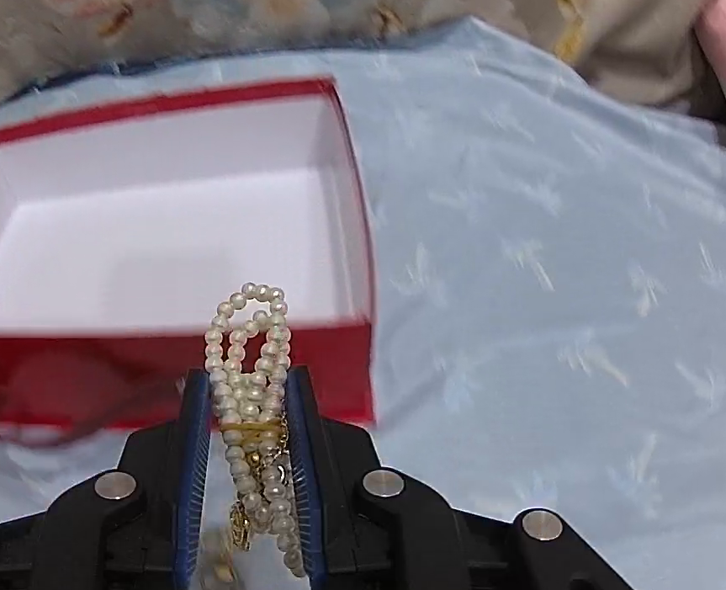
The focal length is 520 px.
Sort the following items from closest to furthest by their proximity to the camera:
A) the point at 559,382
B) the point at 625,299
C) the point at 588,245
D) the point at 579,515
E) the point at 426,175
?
the point at 579,515
the point at 559,382
the point at 625,299
the point at 588,245
the point at 426,175

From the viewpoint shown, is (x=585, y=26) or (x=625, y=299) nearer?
(x=625, y=299)

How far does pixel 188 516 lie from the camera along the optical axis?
7.0cm

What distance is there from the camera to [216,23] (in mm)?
495

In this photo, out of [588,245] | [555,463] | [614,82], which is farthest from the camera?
[614,82]

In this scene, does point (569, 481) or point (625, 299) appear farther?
point (625, 299)

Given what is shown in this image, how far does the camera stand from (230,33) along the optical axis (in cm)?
50.6

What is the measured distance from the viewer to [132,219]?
0.41 metres

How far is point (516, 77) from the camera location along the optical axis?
493 millimetres

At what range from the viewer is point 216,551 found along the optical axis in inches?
9.47

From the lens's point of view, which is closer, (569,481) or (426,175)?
(569,481)

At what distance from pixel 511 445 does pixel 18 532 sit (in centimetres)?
27.0

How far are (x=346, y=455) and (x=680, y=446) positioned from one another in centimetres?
29.2

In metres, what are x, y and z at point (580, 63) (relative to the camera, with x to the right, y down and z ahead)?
(0.255, -0.247, 0.509)

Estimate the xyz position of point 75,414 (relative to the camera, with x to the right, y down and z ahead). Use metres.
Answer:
(-0.169, 0.076, 0.275)

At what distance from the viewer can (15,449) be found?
0.27 metres

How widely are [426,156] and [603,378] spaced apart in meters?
0.25

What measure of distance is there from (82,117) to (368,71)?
28.3cm

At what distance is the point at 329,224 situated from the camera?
0.41 m

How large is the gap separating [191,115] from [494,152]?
270mm

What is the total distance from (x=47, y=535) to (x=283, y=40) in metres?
0.56

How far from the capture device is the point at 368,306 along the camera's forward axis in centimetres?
24.0

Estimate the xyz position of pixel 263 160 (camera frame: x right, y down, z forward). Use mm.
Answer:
(-85, -117, 438)
